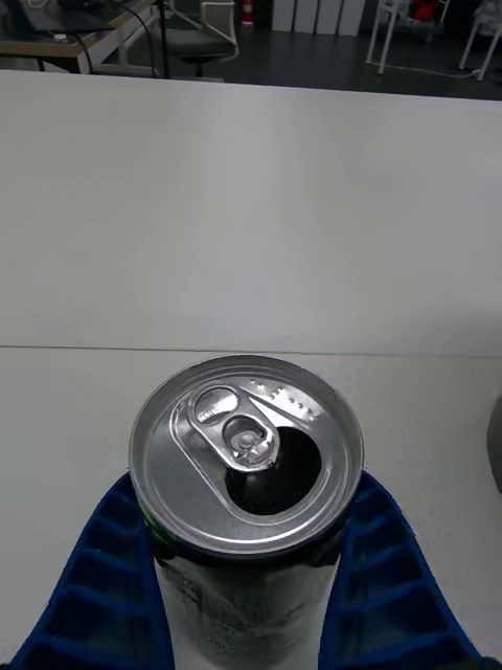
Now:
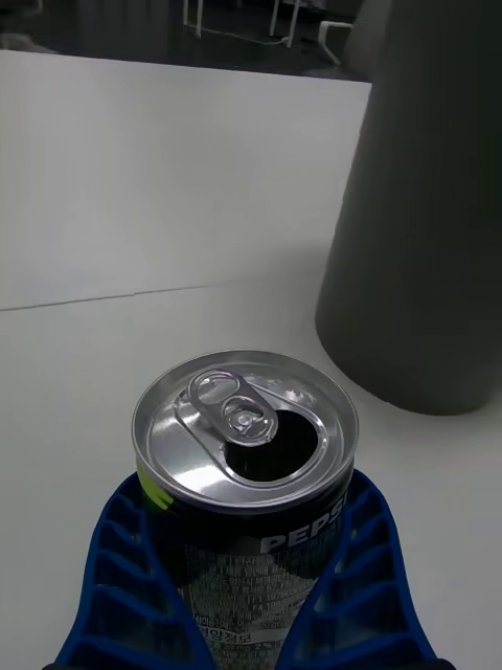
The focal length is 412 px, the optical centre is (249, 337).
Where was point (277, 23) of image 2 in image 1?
[470, 56]
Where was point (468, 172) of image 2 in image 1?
out of view
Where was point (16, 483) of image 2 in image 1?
[15, 601]
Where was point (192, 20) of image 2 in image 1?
[376, 58]
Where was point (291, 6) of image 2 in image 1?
[489, 38]
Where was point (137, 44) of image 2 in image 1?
[318, 81]
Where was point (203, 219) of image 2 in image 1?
[345, 265]
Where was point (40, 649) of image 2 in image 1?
out of view
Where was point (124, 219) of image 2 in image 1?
[252, 255]
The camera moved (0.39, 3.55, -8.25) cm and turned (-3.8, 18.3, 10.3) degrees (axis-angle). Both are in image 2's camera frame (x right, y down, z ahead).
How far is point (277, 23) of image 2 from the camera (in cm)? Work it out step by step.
Same point in image 1: (470, 56)
Lens distortion: small
Without the rotation = (470, 56) rotated by (3.8, -18.3, -10.3) degrees = (277, 20)
Parallax in y = 20 - 23 = -3 px, too small to triangulate
Depth ~ 436.9 cm
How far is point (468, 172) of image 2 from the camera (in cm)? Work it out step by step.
Same point in image 1: out of view, so can't triangulate
Depth ~ 18.1 cm
